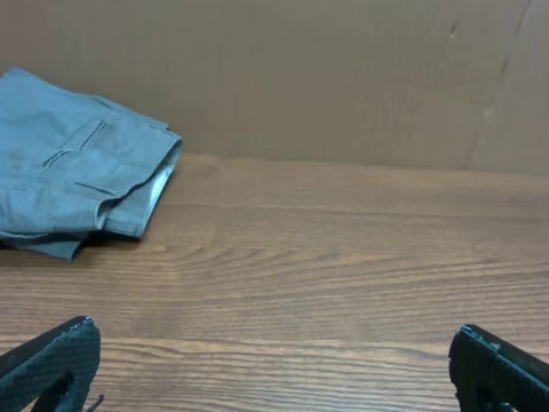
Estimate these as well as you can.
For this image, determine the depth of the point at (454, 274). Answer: Roughly 0.391 m.
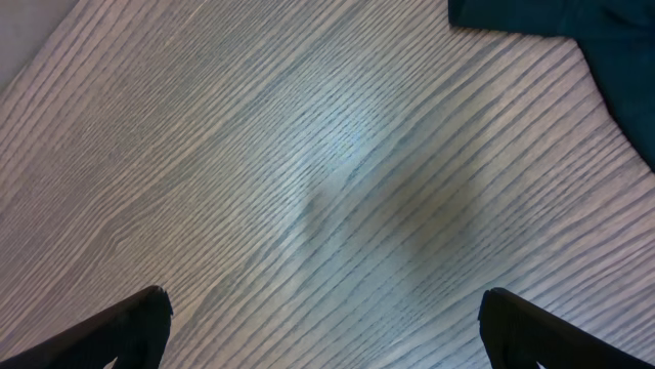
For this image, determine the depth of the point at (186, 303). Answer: Roughly 0.276 m.
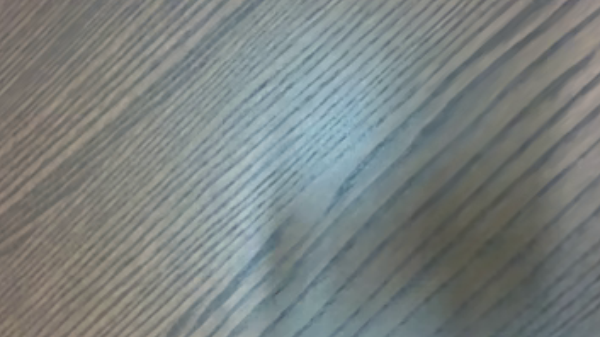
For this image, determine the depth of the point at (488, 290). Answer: Roughly 0.236 m.
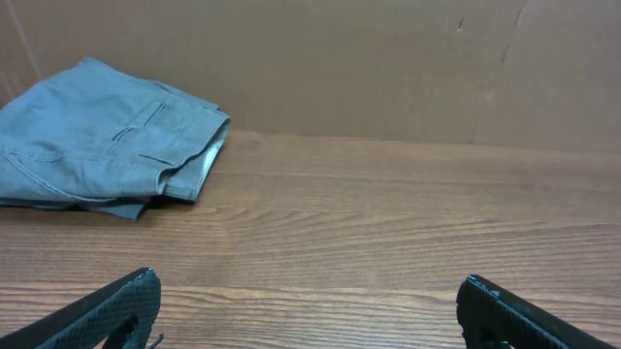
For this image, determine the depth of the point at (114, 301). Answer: Roughly 0.074 m.
